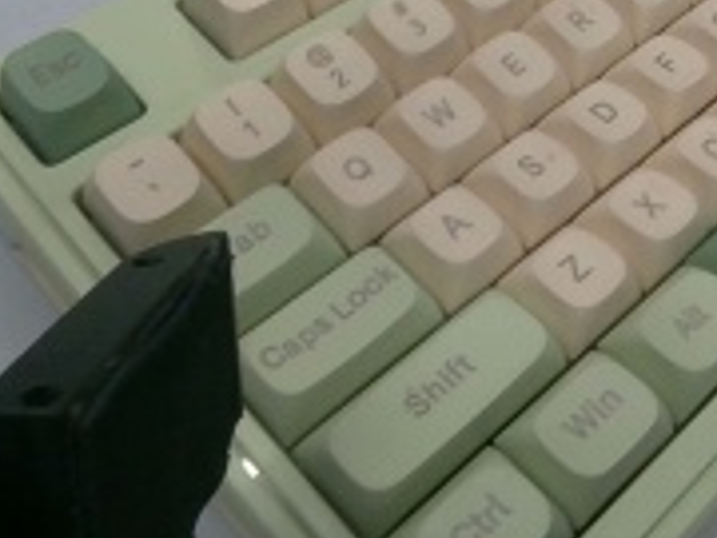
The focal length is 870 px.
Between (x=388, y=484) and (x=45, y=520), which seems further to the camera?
(x=388, y=484)

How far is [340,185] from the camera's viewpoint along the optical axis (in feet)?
0.477

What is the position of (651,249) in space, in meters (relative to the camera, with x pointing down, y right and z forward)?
(-0.003, 0.049, 0.140)

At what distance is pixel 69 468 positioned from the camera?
0.220ft

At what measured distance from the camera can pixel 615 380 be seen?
0.423 ft

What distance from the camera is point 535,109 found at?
0.157m

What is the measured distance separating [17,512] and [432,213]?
3.48 inches

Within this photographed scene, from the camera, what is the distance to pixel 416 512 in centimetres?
12.4

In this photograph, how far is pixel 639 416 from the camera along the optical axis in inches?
4.95

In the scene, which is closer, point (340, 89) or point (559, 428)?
point (559, 428)

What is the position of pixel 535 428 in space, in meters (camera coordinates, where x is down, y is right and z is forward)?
(0.023, 0.026, 0.126)

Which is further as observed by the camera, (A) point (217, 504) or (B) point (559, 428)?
(A) point (217, 504)

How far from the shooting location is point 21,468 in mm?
68

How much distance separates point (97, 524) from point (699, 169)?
0.117 meters

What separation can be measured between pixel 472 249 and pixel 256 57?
5.8 cm

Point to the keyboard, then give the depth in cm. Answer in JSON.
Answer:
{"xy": [655, 129], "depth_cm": 15.6}

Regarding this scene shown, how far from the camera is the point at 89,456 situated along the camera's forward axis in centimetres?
6.8
